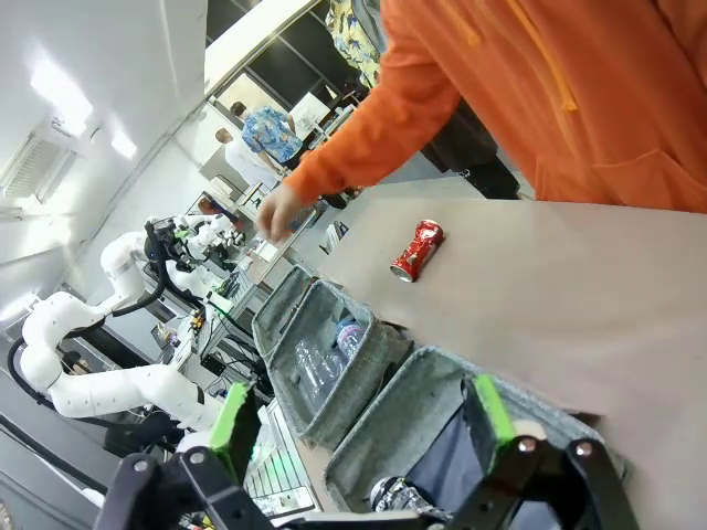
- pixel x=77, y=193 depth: 137.1 inches
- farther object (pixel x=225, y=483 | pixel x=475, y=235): pixel x=475, y=235
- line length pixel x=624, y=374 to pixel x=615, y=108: 11.3 inches
